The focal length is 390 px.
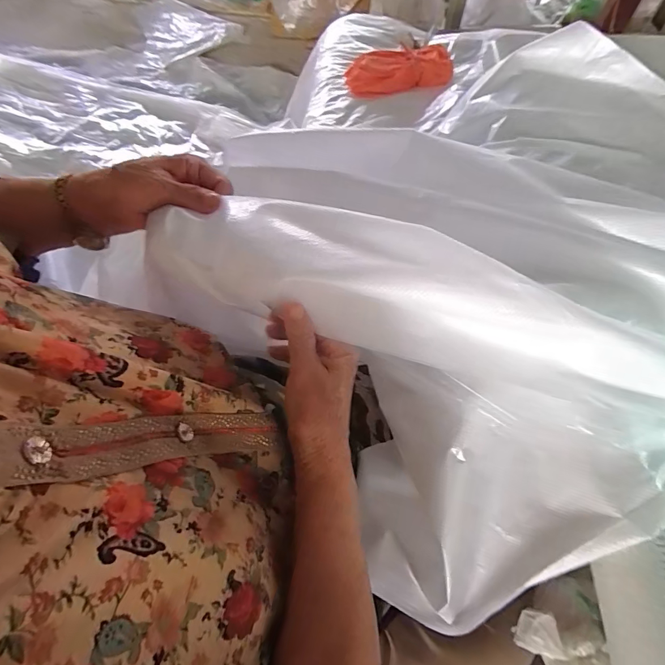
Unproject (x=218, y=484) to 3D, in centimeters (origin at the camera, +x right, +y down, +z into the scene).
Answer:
(-7.4, 9.9, 25.3)

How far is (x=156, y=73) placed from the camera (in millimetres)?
1581

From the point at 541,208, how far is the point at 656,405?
0.194 m

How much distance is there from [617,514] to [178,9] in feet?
7.774

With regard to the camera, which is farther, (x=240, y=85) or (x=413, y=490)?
(x=240, y=85)

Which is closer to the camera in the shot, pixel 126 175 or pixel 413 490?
pixel 126 175

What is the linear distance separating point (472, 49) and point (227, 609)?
115.6cm

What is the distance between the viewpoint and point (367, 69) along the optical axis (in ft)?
2.851

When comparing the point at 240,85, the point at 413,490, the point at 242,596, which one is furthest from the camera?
the point at 240,85

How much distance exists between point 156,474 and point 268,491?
0.323 feet

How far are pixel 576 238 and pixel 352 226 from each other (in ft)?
0.726

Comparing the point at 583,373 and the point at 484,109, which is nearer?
the point at 583,373

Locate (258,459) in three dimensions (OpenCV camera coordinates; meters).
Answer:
(-0.057, 0.096, 0.296)

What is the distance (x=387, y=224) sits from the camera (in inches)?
10.88

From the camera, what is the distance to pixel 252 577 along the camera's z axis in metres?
0.239

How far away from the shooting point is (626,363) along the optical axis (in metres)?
0.286

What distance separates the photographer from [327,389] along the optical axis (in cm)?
27.8

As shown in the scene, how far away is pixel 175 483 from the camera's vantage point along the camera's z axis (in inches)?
9.08

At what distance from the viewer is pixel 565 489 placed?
309 mm

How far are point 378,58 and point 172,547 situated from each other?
39.75 inches

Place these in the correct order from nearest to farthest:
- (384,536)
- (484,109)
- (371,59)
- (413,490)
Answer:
(384,536), (413,490), (484,109), (371,59)

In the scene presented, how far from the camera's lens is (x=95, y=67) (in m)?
1.589

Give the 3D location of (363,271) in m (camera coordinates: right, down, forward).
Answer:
(0.021, -0.041, 0.263)
